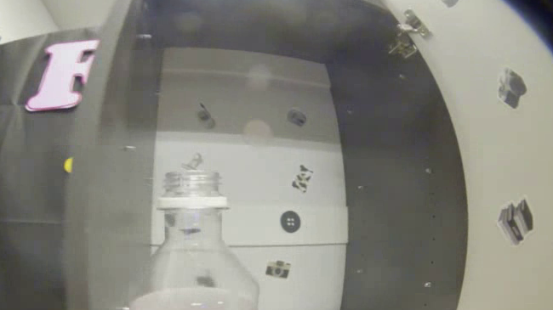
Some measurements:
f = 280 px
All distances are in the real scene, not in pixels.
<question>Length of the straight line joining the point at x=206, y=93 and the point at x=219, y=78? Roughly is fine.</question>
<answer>Straight line: 2 inches.</answer>
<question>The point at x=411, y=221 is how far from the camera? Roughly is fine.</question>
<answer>Roughly 14 inches.</answer>
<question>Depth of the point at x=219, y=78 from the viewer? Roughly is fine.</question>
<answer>Its depth is about 23 inches.</answer>
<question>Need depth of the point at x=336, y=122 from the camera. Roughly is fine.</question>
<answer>Close to 24 inches.</answer>
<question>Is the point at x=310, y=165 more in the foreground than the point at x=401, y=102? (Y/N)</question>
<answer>N</answer>
